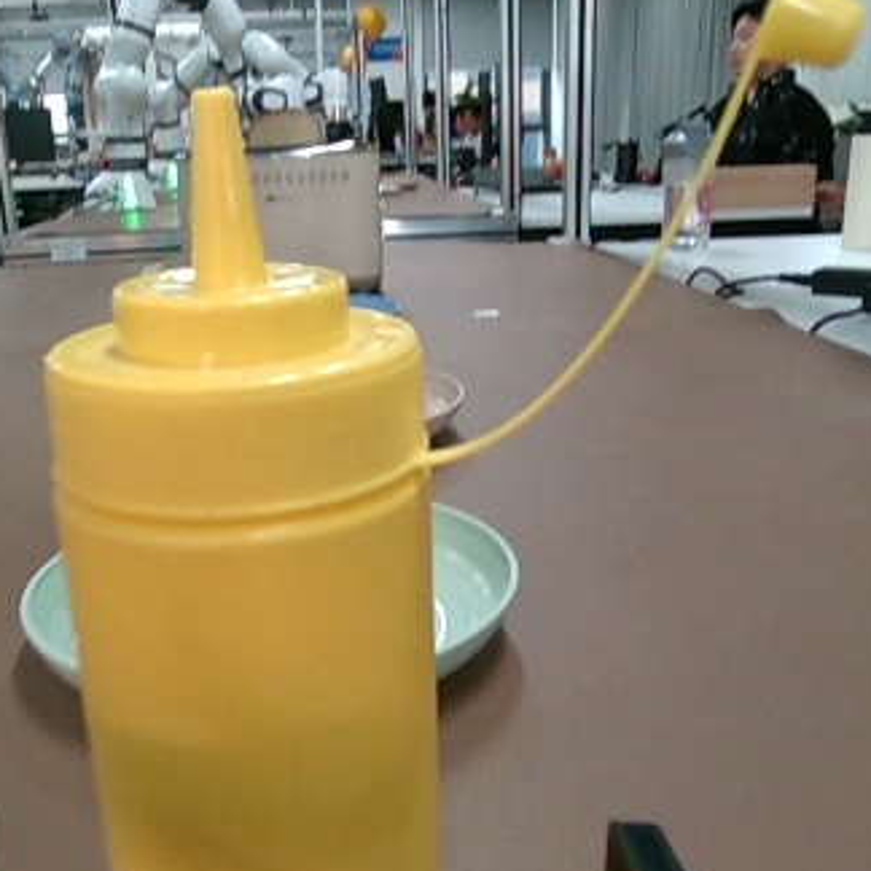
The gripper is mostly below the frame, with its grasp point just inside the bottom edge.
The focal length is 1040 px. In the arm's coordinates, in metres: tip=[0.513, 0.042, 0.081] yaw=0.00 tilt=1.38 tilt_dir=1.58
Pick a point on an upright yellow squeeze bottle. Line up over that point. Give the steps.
Upright yellow squeeze bottle: pixel (251, 622)
Going straight down, the gripper lands at: (308, 843)
Gap right in the picture ≈ -0.006 m
Gap up in the picture ≈ 0.001 m
Picture right, in the arm's axes = (cos(yaw), sin(yaw)) = (cos(0.00), sin(0.00)) = (1.000, 0.000)
Picture up, in the arm's axes = (-sin(yaw), cos(yaw)) = (0.000, 1.000)
Move = gap right · picture right + gap up · picture up = -0.006 · (1.000, 0.000) + 0.001 · (0.000, 1.000) = (-0.006, 0.001) m
Goal = tip + move = (0.513, 0.042) + (-0.006, 0.001) = (0.507, 0.043) m
Length of the move = √((-0.006)² + 0.001²) = 0.006 m
Lined up before the move (within 0.02 m)? 0.006 < 0.02, so yes
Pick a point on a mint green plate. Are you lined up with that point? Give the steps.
Mint green plate: pixel (474, 587)
Going straight down, the gripper lands at: (308, 843)
Gap right in the picture ≈ 0.051 m
Gap up in the picture ≈ 0.259 m
Picture right, in the arm's axes = (cos(yaw), sin(yaw)) = (cos(0.00), sin(0.00)) = (1.000, 0.000)
Picture up, in the arm's axes = (-sin(yaw), cos(yaw)) = (0.000, 1.000)
Move = gap right · picture right + gap up · picture up = 0.051 · (1.000, 0.000) + 0.259 · (0.000, 1.000) = (0.051, 0.259) m
Goal = tip + move = (0.513, 0.042) + (0.051, 0.259) = (0.564, 0.301) m
Length of the move = √(0.051² + 0.259²) = 0.264 m
Lined up (within 0.02 m)? 0.264 ≥ 0.02, so no
